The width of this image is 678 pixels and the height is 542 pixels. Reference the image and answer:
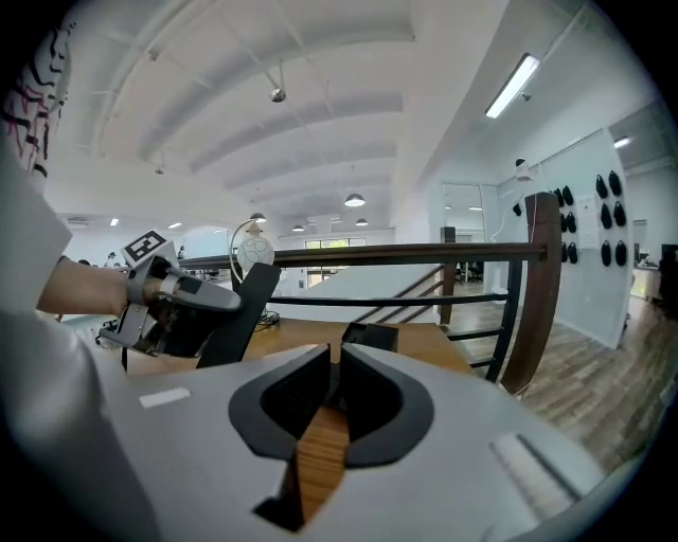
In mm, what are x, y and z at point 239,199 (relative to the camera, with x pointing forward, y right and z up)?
(5387, -3733, 2604)

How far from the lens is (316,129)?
9.200 ft

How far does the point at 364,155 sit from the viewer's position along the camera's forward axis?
367.4 centimetres

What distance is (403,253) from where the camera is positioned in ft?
1.94

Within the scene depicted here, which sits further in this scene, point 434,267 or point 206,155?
point 206,155

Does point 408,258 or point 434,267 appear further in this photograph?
point 434,267

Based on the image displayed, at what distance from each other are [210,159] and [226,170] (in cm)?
62.2

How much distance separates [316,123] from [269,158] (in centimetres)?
163.1

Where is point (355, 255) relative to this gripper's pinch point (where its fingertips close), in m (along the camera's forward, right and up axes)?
(0.525, 0.082, 0.097)

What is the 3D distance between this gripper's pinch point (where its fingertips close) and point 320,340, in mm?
413

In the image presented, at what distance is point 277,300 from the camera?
0.76 m

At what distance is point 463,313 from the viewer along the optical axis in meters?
2.31

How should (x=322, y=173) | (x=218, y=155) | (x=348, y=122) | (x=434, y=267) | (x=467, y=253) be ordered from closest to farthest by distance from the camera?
(x=467, y=253) → (x=434, y=267) → (x=348, y=122) → (x=218, y=155) → (x=322, y=173)

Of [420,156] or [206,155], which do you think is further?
[206,155]

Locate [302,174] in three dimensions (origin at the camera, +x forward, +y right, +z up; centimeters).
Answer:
(440.2, -103.1, 280.8)

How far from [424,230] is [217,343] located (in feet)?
11.87

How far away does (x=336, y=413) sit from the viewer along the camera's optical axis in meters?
0.22

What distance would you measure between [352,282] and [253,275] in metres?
2.07

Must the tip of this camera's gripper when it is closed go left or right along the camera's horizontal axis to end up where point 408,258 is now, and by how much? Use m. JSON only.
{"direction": "right", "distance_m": 0.288}

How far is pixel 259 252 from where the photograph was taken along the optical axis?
51.4 centimetres

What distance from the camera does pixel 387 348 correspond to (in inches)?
11.33

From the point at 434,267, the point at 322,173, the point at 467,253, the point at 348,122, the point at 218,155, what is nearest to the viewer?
the point at 467,253

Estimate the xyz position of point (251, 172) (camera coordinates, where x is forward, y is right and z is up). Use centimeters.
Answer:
(397.3, -248.7, 278.1)

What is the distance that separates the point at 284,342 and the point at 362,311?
1.74 m

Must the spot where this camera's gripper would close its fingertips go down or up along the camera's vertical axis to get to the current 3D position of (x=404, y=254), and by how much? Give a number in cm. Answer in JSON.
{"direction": "up", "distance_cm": 10.0}

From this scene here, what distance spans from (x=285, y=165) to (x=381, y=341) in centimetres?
494.5

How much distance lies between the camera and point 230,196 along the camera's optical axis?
503.2 cm
